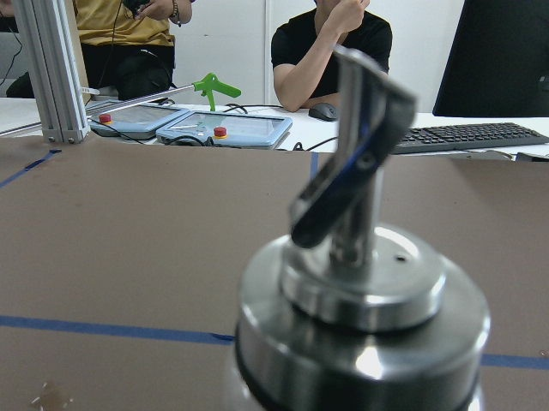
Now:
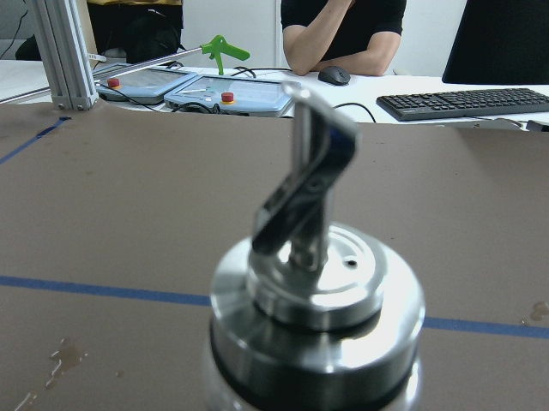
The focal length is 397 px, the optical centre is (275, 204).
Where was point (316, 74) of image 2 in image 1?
[306, 110]
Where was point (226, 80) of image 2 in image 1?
[218, 116]
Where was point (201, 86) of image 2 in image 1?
[192, 121]
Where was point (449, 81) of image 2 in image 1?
[439, 114]
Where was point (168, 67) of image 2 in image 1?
[160, 104]
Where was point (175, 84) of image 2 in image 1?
[167, 120]
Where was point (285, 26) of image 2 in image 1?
[275, 65]
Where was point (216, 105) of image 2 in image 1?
[210, 138]
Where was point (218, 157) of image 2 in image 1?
[213, 188]
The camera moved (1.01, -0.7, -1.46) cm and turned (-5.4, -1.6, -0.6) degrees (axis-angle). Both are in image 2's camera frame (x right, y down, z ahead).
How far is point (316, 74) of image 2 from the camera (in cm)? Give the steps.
In image 1: (306, 110)
Lens distortion: small
With the camera's turn undone = (306, 110) rotated by (5.4, 1.6, 0.6) degrees = (319, 70)
Parallax in y = 70 - 74 = -4 px, too small to triangulate
Estimated depth ≈ 124.2 cm
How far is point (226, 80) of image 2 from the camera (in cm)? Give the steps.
In image 1: (218, 116)
Lens distortion: small
With the camera's turn undone = (218, 116) rotated by (5.4, 1.6, 0.6) degrees = (229, 76)
Parallax in y = 76 - 80 = -4 px, too small to triangulate
Estimated depth ≈ 108.1 cm
